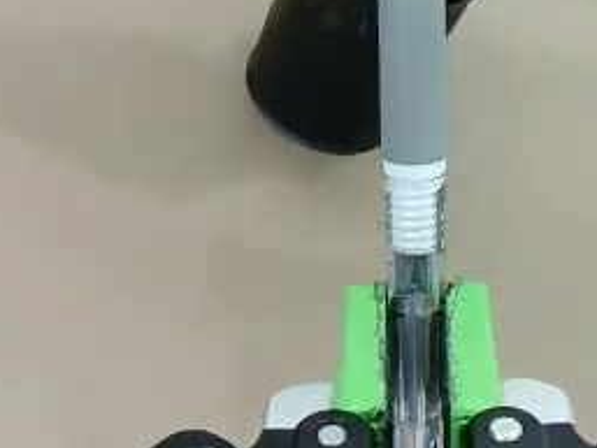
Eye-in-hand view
Estimate the camera's range to the pen holder at (x=326, y=40). I need it in cm. Use a full sentence.
The pen holder at (x=326, y=40) lies at roughly 32.8 cm from the camera.
Range to the white-and-grey pen at (x=414, y=56), in cm? Use a full sentence.
From the lens, the white-and-grey pen at (x=414, y=56) is about 10.9 cm away.
If you measured from the camera, how much farther would the spot at (x=370, y=184) be than the spot at (x=314, y=432), in cm? Use a full sentence.
The offset in depth of the spot at (x=370, y=184) relative to the spot at (x=314, y=432) is 27.0 cm.
Depth estimate for the spot at (x=365, y=191), please. I need it in cm. Use a full sentence.
The camera sees the spot at (x=365, y=191) at a depth of 37.5 cm.
how far the pen holder at (x=326, y=40) from the white-and-grey pen at (x=414, y=56)
I need it in cm. Use a full sentence.
Measured point to point, the pen holder at (x=326, y=40) and the white-and-grey pen at (x=414, y=56) are 22.5 cm apart.
